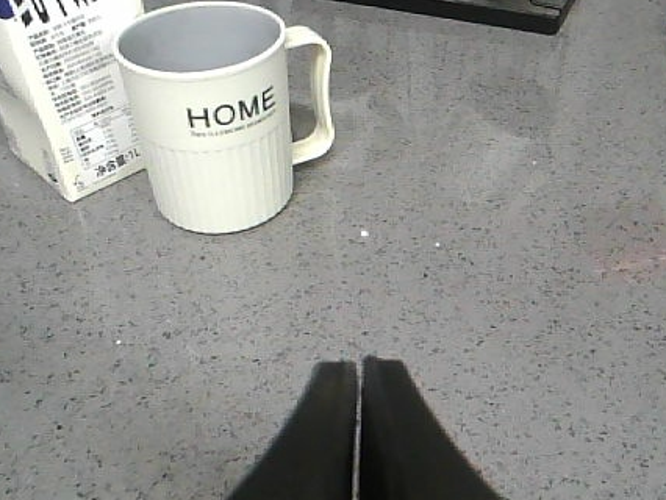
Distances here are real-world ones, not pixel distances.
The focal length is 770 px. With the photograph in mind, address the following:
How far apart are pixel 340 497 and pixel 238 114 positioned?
0.306 meters

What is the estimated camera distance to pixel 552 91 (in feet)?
1.680

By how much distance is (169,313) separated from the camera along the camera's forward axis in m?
0.367

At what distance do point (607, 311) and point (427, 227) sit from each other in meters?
0.101

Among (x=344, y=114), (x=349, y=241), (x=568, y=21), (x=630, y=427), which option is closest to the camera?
(x=630, y=427)

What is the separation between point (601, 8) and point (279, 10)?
10.15 inches

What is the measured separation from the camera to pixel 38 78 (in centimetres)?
39.4

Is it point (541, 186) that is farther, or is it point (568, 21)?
point (568, 21)

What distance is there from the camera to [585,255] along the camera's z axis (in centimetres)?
38.7

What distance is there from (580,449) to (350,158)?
224 mm

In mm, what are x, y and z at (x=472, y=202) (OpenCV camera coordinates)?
(78, -26, 423)

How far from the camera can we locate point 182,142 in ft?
1.223

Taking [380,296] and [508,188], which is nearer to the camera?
[380,296]

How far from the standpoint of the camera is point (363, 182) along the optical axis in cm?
44.0

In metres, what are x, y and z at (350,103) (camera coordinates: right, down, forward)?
(0.012, -0.097, 0.507)

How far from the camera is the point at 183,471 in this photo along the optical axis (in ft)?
0.991

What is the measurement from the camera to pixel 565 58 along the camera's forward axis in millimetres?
546

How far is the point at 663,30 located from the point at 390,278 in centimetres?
34.2

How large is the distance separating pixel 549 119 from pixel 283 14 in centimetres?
24.7

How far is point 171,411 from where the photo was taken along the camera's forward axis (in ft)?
1.063

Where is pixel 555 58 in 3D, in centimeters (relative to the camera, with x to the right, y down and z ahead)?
(16.0, -13.7, 54.6)

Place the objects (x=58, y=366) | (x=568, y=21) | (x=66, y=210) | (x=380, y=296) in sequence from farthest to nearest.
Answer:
1. (x=568, y=21)
2. (x=66, y=210)
3. (x=380, y=296)
4. (x=58, y=366)

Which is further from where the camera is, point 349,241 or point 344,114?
point 344,114
